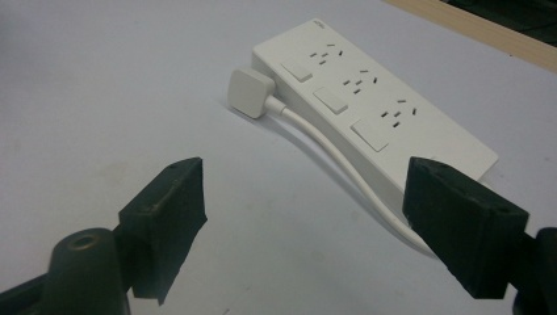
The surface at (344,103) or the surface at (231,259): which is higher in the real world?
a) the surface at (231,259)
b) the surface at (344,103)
b) the surface at (344,103)
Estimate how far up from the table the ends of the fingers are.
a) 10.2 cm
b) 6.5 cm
a) 10.2 cm
